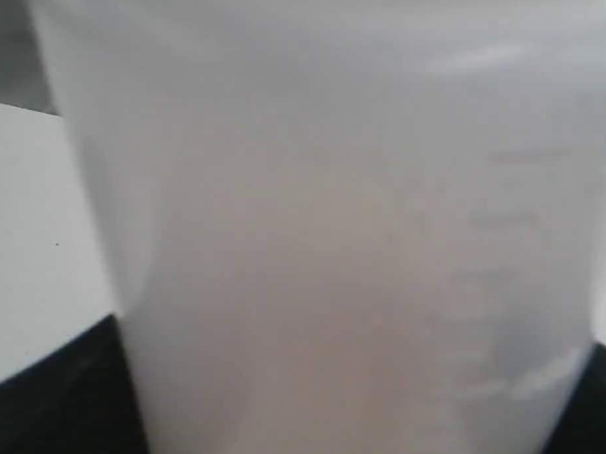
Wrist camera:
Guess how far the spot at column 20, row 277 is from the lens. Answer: 451 mm
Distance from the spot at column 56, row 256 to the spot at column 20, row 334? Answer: 73 mm
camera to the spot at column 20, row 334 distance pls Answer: 416 mm
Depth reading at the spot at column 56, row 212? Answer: 504 mm
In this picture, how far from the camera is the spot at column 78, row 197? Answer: 521 mm
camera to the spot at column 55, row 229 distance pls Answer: 488 mm
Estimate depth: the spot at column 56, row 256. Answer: 468 mm
